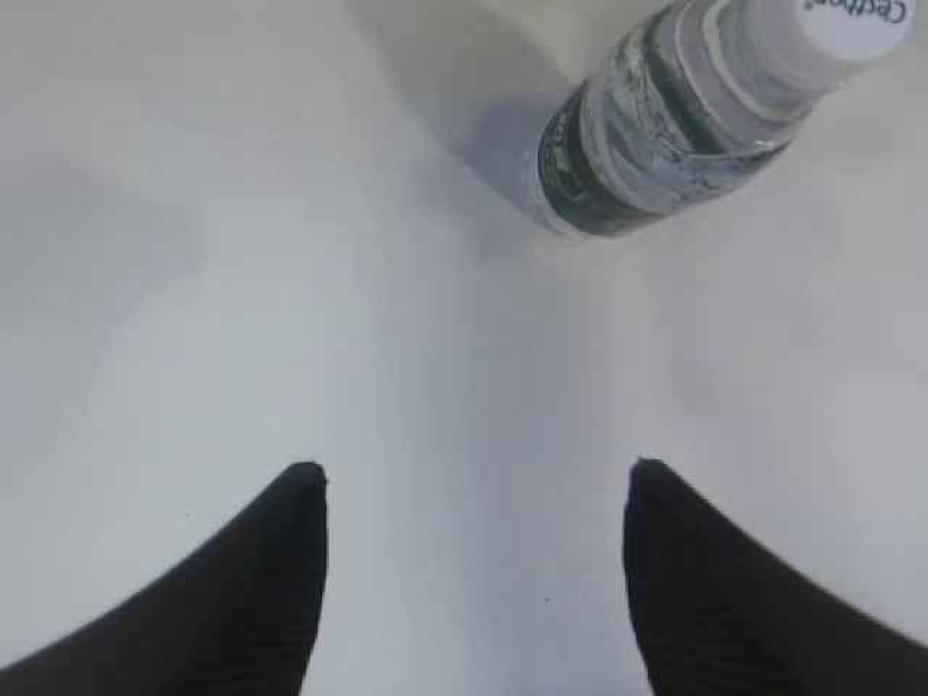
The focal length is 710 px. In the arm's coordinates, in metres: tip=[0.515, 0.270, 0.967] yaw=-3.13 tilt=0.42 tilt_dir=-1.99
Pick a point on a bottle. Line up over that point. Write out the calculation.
Bottle: pixel (714, 86)
Where the gripper would land: (392, 405)
Error right in the picture ≈ 0.069 m
Error up in the picture ≈ 0.092 m
Picture right, in the arm's axes = (cos(yaw), sin(yaw)) = (cos(-3.13), sin(-3.13)) = (-1.000, -0.012)
Picture up, in the arm's axes = (-sin(yaw), cos(yaw)) = (0.012, -1.000)
Move = error right * picture right + error up * picture up = 0.069 * (-1.000, -0.012) + 0.092 * (0.012, -1.000) = (-0.068, -0.093) m
Goal = tip + move = (0.515, 0.270) + (-0.068, -0.093) = (0.447, 0.177) m
Distance to move = sqrt((-0.068)^2 + (-0.093)^2) = 0.115 m
Lined up before the move (within 0.02 m)? 0.115 >= 0.02, so no
